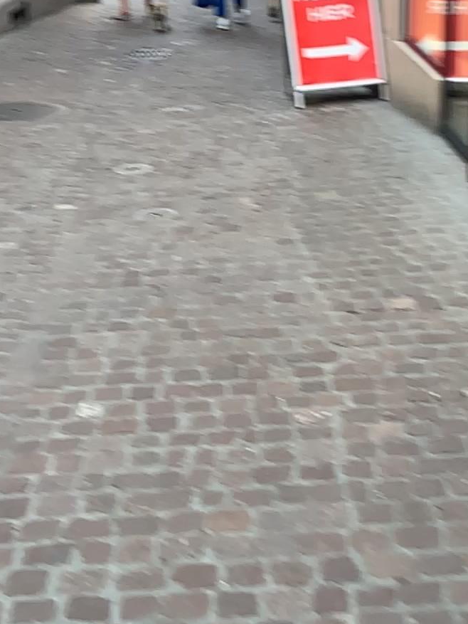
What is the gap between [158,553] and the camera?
2.70 meters

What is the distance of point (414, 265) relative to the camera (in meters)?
4.51

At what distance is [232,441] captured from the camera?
321cm

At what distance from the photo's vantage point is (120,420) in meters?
3.36

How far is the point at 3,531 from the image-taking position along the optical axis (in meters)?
2.81

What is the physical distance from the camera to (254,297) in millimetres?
4260

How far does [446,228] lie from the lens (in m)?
4.90

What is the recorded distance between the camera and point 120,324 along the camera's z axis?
4.06 m

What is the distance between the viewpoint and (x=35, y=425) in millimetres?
3335
